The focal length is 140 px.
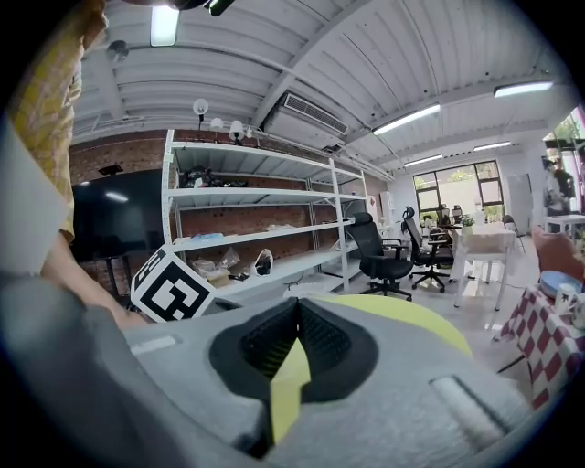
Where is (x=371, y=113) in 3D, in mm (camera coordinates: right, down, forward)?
(1368, -2109, 1896)

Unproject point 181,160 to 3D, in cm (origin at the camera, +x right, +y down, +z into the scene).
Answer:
(-116.5, -70.7, 108.7)

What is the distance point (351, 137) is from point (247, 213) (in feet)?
8.768

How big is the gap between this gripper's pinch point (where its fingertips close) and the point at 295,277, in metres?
2.249

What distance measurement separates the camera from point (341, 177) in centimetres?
250.5

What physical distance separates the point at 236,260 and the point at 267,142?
1.962 metres

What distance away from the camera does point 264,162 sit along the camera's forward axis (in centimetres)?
152.7

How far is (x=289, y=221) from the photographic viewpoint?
7.403ft

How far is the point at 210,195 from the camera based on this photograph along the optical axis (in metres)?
1.050

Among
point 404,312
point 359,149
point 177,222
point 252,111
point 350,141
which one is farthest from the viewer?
point 359,149

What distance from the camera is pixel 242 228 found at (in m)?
1.823

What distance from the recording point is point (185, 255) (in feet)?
4.357

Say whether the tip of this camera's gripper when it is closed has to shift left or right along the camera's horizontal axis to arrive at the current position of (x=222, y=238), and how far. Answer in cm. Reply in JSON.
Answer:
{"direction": "left", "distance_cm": 61.4}

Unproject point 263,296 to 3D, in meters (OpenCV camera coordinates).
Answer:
(-0.443, 0.914, 1.767)

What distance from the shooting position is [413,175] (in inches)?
165.04

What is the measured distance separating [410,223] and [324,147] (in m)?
2.211

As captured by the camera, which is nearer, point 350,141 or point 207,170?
point 207,170

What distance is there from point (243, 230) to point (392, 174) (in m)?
5.981

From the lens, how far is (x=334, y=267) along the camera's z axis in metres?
2.646

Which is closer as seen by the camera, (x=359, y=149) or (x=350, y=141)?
(x=350, y=141)

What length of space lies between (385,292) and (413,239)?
2.785 ft

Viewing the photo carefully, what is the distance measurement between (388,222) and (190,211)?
5.518m

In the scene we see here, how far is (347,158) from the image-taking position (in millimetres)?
3037

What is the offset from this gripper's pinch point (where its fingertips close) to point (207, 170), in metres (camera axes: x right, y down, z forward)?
(-0.775, -0.581, 0.951)

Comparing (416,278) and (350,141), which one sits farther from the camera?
(350,141)

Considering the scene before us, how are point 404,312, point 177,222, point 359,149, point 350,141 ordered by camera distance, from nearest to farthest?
point 404,312 → point 177,222 → point 350,141 → point 359,149

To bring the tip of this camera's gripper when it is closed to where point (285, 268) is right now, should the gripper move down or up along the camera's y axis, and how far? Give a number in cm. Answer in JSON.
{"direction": "down", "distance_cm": 39.3}
